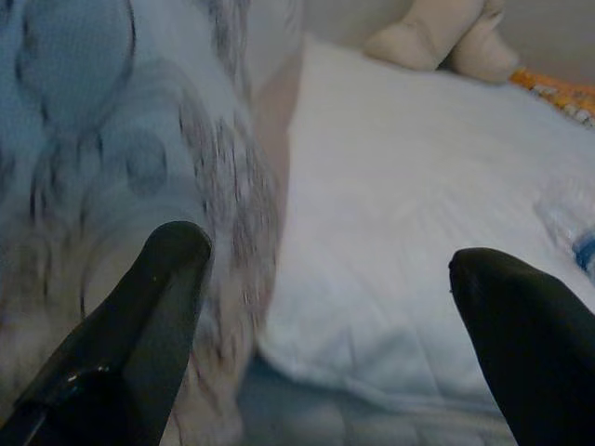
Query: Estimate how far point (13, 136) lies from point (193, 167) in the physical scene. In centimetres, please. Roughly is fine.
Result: Just about 7 centimetres.
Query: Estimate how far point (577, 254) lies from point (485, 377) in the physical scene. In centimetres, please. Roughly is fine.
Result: Just about 47 centimetres.
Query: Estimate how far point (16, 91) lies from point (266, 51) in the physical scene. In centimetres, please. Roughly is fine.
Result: Just about 41 centimetres.
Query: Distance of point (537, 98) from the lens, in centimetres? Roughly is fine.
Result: 115 centimetres from the camera.
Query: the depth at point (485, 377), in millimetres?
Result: Depth: 84 millimetres.
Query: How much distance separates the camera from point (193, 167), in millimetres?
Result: Point (193, 167) sits about 174 millimetres away.
